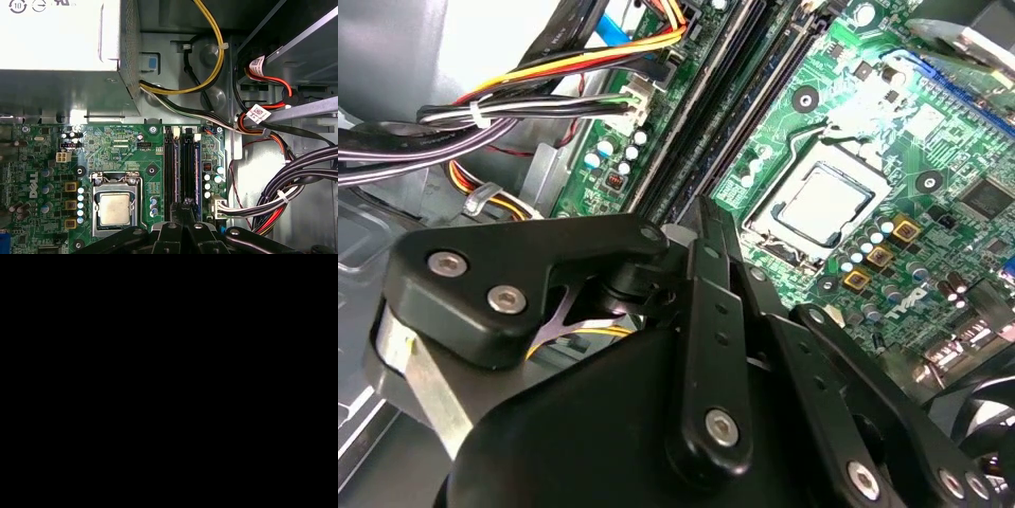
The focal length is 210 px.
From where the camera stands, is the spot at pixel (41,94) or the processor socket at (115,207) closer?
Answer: The spot at pixel (41,94)
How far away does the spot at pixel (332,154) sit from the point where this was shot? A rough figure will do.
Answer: About 6 in
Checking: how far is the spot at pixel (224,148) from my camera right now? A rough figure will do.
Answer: About 9 in
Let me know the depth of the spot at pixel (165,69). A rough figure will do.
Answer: About 10 in
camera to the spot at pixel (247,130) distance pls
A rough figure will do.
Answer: About 8 in
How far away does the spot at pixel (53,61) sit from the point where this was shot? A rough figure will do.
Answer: About 3 in
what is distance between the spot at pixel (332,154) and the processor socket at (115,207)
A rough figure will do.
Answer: About 8 in
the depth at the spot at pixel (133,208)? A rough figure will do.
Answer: About 8 in
